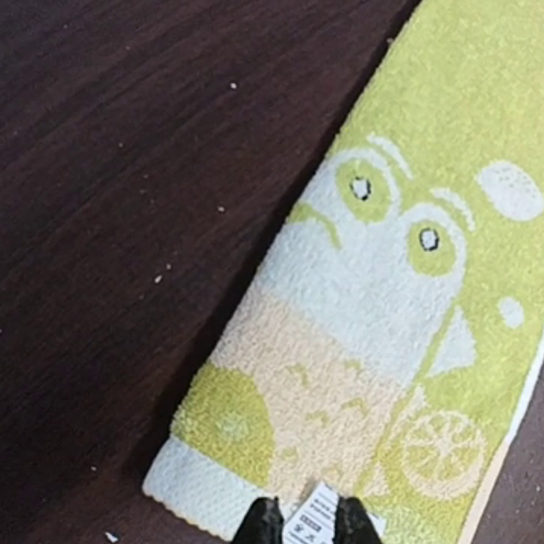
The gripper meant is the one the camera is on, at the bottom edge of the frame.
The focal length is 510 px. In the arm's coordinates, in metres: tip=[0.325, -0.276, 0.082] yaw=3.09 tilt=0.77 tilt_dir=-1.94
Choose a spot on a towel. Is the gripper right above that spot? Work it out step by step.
Towel: pixel (373, 365)
Spot straight below the gripper: (246, 478)
Offset right in the image ≈ 0.047 m
Offset up in the image ≈ 0.039 m
Image right, in the arm's axes = (cos(yaw), sin(yaw)) = (cos(3.09), sin(3.09)) = (-0.999, 0.052)
Image up, in the arm's axes = (-sin(yaw), cos(yaw)) = (-0.052, -0.999)
Move = offset right × image right + offset up × image up = 0.047 × (-0.999, 0.052) + 0.039 × (-0.052, -0.999) = (-0.049, -0.037) m
Target = tip + move = (0.325, -0.276) + (-0.049, -0.037) = (0.276, -0.313) m
Length of the move = √((-0.049)² + (-0.037)²) = 0.061 m
Lined up (within 0.02 m)? 0.061 ≥ 0.02, so no
